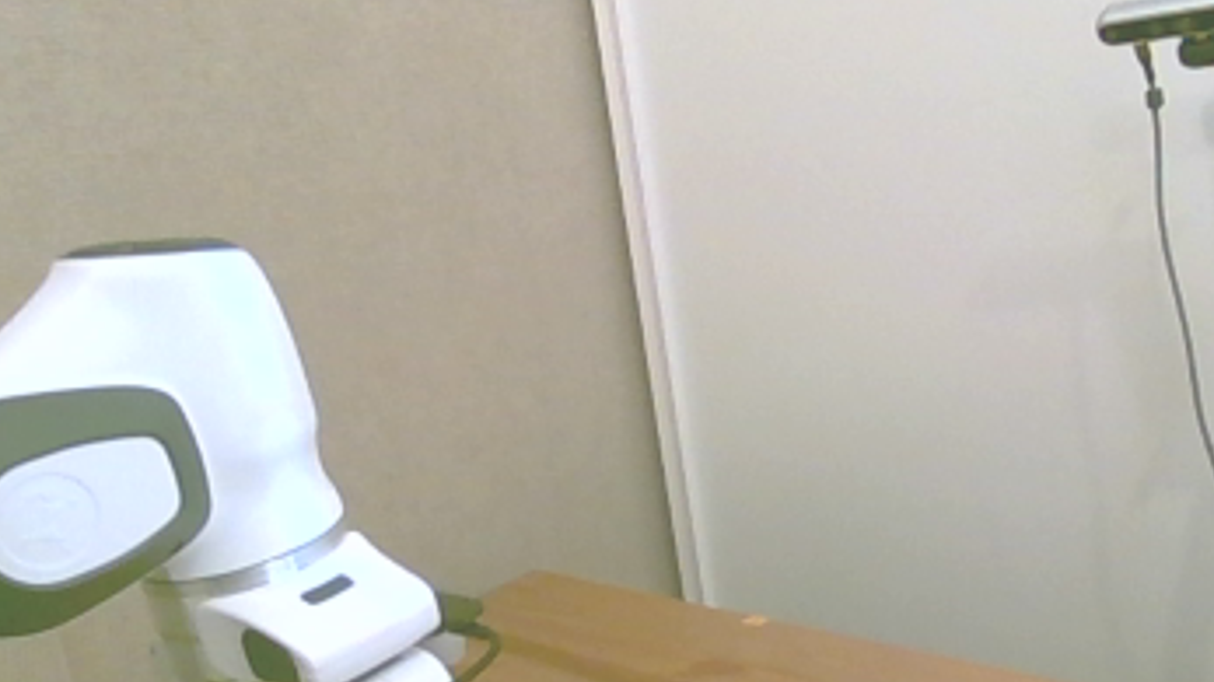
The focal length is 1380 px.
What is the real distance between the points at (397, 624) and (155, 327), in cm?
14.8
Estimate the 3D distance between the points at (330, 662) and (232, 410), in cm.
10.7
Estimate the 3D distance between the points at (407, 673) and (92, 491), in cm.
14.0
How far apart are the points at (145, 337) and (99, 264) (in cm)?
3.5
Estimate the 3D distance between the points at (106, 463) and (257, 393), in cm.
7.1
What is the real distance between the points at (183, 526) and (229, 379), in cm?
6.2
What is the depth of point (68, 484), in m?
0.484
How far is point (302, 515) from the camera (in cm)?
57.0
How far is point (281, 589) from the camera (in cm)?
56.2
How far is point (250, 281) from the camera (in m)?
0.553
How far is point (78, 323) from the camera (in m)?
0.514
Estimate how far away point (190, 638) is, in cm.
56.4
